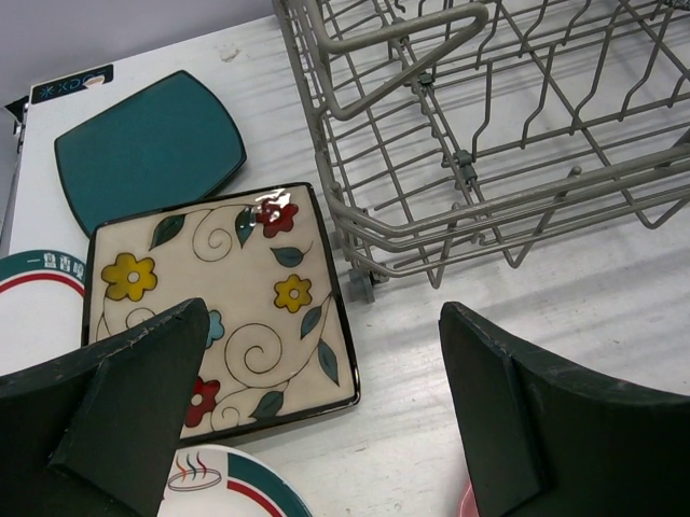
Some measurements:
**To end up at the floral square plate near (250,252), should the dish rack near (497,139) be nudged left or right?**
Left.

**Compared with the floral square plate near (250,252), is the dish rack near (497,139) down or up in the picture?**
Up.

